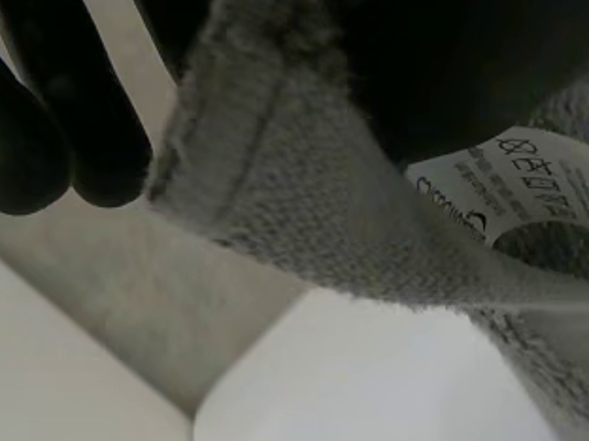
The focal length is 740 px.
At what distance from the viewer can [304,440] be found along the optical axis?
550 millimetres

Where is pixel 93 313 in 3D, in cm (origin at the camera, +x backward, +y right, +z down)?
(-74.3, -20.6, 9.5)

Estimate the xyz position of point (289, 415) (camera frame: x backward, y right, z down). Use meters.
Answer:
(-0.597, -0.005, 0.157)

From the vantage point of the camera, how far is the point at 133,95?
2.306 ft

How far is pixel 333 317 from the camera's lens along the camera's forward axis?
67.0 cm

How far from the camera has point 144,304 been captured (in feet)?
2.457

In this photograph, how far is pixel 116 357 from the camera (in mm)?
745

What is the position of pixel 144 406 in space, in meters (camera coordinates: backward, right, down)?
(-0.707, -0.145, 0.180)

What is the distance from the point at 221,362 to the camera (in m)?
0.770

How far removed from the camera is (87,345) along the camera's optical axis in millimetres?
715

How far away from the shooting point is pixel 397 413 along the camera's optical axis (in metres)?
0.489

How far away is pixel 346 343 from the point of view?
615 mm
